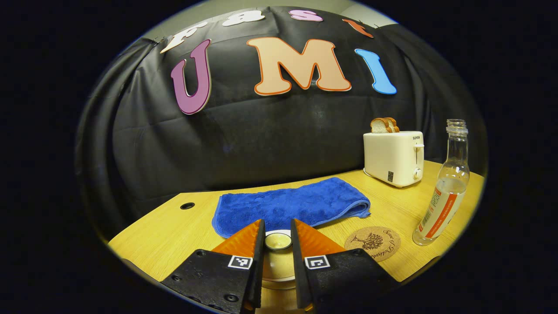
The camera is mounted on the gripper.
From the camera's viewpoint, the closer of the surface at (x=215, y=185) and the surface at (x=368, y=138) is the surface at (x=368, y=138).
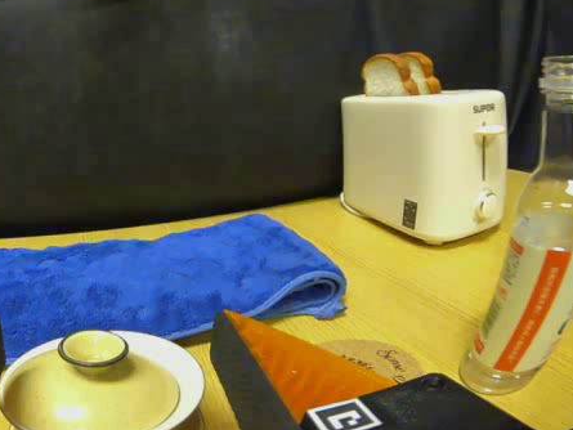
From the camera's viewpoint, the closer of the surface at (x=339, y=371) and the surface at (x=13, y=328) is the surface at (x=339, y=371).
